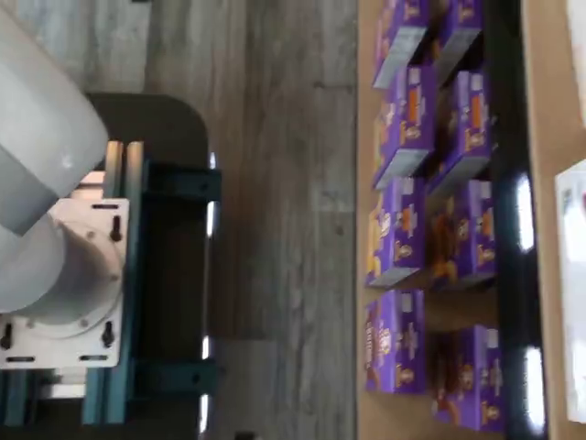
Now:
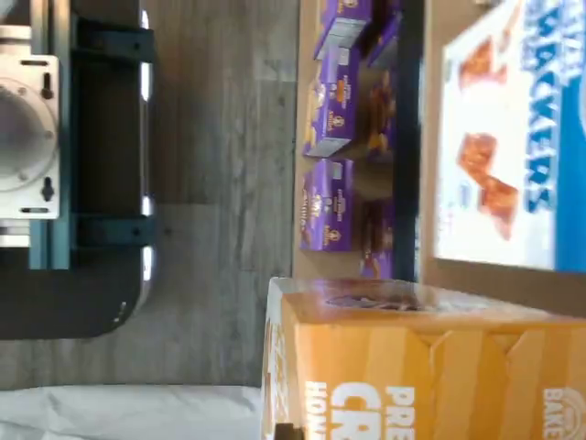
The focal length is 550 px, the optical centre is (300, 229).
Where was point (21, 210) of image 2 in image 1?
[80, 358]
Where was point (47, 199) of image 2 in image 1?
[107, 345]
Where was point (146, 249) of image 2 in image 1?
[204, 397]
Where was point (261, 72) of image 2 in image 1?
[318, 204]
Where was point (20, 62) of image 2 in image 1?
[92, 206]
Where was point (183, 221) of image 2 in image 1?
[240, 358]
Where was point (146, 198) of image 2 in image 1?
[205, 339]
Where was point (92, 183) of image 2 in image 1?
[152, 325]
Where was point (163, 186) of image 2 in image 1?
[220, 322]
